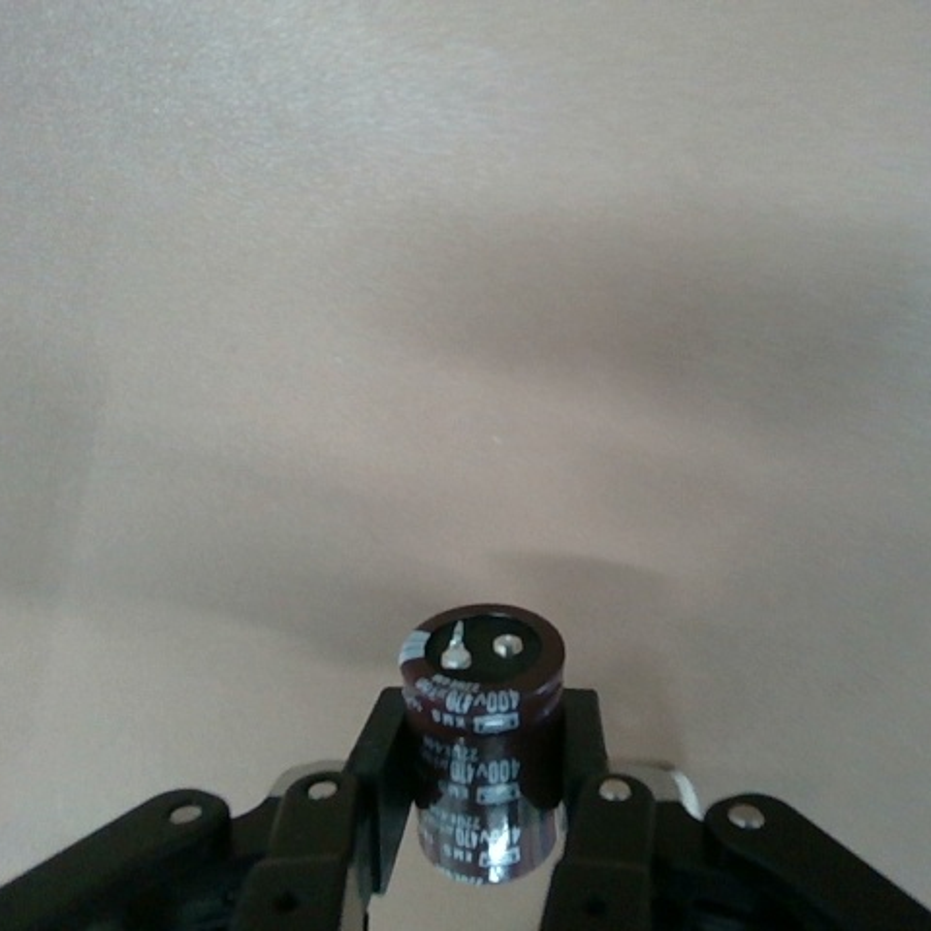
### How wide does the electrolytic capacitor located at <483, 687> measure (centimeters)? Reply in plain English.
Side to side, the width of the electrolytic capacitor located at <483, 687> is about 2.7 centimeters.

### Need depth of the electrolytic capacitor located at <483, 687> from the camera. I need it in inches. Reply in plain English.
The electrolytic capacitor located at <483, 687> sits 5.2 inches from the camera.

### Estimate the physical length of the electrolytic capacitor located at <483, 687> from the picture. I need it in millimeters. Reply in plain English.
At full length, the electrolytic capacitor located at <483, 687> measures close to 53 millimeters.

